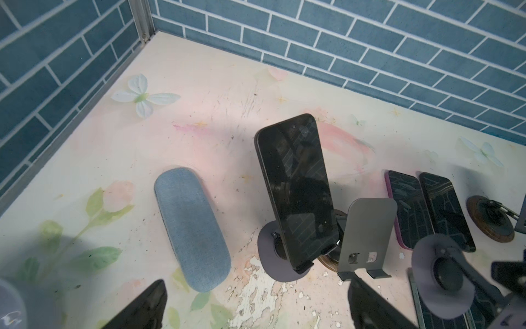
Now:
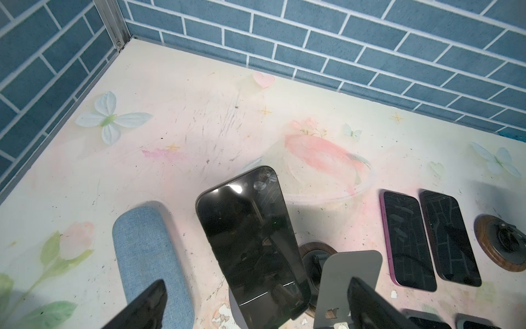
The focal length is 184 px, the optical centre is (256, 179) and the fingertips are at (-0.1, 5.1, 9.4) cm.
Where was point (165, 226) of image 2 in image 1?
[200, 186]
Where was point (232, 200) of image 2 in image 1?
[282, 137]
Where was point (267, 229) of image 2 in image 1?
[306, 166]
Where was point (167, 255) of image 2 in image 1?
[205, 208]
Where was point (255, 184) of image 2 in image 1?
[300, 128]
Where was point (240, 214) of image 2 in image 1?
[287, 152]
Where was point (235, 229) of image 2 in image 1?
[283, 163]
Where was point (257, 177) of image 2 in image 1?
[302, 121]
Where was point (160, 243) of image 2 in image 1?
[198, 198]
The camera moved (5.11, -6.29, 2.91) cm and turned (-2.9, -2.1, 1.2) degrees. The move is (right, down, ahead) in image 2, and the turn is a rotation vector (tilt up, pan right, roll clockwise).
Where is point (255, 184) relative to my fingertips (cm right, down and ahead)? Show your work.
Match in image 1: (300, 128)
Lens distortion: small
Corrected for the turn = (300, 128) rotated by (2.9, 2.1, -1.2) degrees = (307, 116)
Shift in y = 116 − 184 = -68 px
Pixels from centre = 116 − 179 = -63 px
Depth = (focal length × move down − pixels from centre × move ahead) ÷ shift = (184 × (-6.29) − (-63) × 2.91) ÷ (-68) = (-1157.36 − (-183.33)) ÷ (-68) = -974.03 ÷ (-68) = 14.3 cm
Right of the camera = (x − centre x) × depth ÷ focal length = (255 − 256) × 14.3 ÷ 184 = -0.1 cm
Down from the camera = (y − centre y) × depth ÷ focal length = (184 − 179) × 14.3 ÷ 184 = 0.4 cm
From the fingertips = (right, down, depth) − fingertips = (-0.1, 0.4, 14.3) − (-0.1, 5.1, 9.4) = (0.0, -4.7, 4.9) cm
Would the fingertips close on that exact spot? no
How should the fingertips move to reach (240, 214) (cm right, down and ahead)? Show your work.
Match in image 1: (287, 152)
Lens distortion: small
Corrected for the turn = (287, 152) rotated by (2.9, 2.1, -1.2) degrees = (294, 141)
Shift in y = 141 − 214 = -73 px
Pixels from centre = 141 − 179 = -38 px
Depth = (focal length × move down − pixels from centre × move ahead) ÷ shift = (184 × (-6.29) − (-38) × 2.91) ÷ (-73) = (-1157.36 − (-110.58)) ÷ (-73) = -1046.78 ÷ (-73) = 14.3 cm
Right of the camera ≈ -1.2 cm
Down from the camera ≈ 2.5 cm
From the fingertips = (right, down, depth) − fingertips = (-1.2, 2.5, 14.3) − (-0.1, 5.1, 9.4) = (-1.1, -2.6, 4.9) cm
Would the fingertips close on that exact spot? no
